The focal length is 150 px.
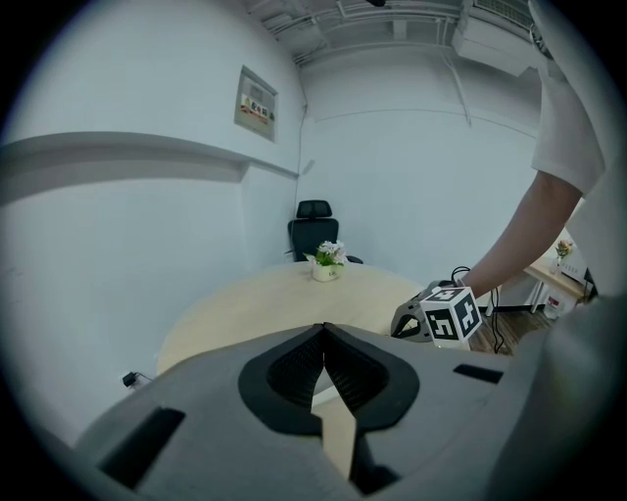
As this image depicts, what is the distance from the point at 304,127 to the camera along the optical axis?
136.5cm

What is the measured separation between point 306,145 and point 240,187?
91.4 cm

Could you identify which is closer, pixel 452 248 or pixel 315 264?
pixel 315 264

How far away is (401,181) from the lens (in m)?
1.193

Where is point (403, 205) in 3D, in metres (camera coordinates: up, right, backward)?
(0.418, 0.793, -1.236)

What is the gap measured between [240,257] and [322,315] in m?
0.879

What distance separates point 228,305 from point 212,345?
0.653 ft

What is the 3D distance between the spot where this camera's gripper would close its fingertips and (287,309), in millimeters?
416

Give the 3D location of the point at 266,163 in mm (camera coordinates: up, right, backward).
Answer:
(685, -398, -1034)

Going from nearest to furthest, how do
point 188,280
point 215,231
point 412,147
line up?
point 188,280 < point 215,231 < point 412,147

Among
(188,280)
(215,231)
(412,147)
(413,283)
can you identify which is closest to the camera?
(413,283)

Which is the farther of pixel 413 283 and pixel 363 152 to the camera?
pixel 363 152

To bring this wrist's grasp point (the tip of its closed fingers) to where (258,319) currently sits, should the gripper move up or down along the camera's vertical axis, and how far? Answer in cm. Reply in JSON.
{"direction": "down", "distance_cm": 16.6}

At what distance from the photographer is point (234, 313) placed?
45.1 cm

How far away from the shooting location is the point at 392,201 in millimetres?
1265

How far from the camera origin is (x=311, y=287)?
0.638 metres

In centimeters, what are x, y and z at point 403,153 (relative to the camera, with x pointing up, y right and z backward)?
(91.3, 79.5, -112.2)

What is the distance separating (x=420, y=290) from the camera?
549 millimetres

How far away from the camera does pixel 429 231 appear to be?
1.185 m

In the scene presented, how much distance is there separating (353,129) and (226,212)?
4.625ft

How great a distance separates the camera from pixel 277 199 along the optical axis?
1.265 m

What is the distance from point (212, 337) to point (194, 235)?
25.93 inches

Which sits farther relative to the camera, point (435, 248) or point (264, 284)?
point (435, 248)

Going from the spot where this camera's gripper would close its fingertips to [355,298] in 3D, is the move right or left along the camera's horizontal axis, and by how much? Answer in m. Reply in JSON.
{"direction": "right", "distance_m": 0.133}

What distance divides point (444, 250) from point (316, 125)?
6.011 feet

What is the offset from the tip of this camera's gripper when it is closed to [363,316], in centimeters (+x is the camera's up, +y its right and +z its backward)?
(-15.4, 13.7, -32.3)

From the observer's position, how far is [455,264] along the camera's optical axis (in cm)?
113.2
